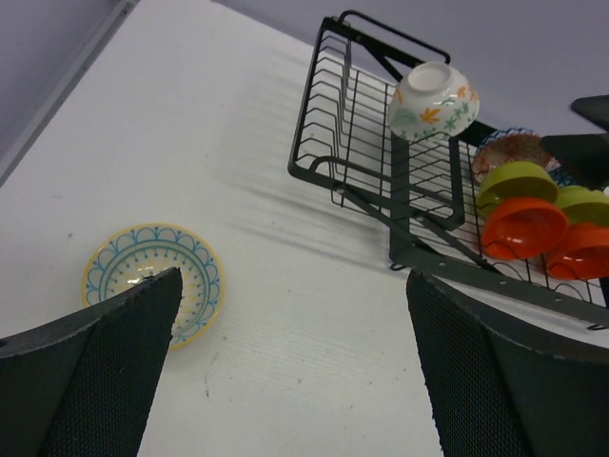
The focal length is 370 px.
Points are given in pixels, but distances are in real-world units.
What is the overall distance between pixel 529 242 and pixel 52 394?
0.615 m

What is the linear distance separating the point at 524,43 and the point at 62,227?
2.318 ft

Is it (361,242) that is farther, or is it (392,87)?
(392,87)

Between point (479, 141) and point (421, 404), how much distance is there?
0.452 meters

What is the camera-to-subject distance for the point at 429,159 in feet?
2.056

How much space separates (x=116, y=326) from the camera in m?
0.101

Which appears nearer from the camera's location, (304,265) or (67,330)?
(67,330)

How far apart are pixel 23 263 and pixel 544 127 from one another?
2.817ft

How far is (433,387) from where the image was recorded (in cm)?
11.8

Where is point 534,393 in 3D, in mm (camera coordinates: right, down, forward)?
(39, 28, 64)

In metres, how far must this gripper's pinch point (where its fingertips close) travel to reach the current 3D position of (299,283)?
0.302

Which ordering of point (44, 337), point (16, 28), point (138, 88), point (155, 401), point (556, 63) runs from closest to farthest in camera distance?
1. point (44, 337)
2. point (155, 401)
3. point (16, 28)
4. point (138, 88)
5. point (556, 63)

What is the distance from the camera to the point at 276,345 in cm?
40.6

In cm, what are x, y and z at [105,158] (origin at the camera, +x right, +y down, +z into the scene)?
(-24.0, -8.5, 43.0)

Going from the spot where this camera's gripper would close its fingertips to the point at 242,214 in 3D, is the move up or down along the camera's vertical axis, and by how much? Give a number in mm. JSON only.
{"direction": "up", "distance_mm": 45}

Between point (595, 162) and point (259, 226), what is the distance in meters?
0.404

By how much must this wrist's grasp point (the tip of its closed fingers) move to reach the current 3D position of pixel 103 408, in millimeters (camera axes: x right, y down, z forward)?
(-45, 21, -54)

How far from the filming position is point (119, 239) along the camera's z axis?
1.126 feet

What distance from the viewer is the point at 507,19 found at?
56.5 cm

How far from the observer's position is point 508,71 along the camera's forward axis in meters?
0.637

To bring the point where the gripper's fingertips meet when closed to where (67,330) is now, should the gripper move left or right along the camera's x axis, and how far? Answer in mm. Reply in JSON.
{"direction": "left", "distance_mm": 49}

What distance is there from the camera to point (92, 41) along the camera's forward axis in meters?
0.510

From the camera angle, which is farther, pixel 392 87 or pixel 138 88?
pixel 392 87

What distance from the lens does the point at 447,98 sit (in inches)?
17.62

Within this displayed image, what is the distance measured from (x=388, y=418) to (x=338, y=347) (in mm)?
95

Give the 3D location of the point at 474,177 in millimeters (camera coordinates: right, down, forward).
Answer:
(277, -91, 625)

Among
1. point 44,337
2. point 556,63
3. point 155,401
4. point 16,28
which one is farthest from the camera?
point 556,63
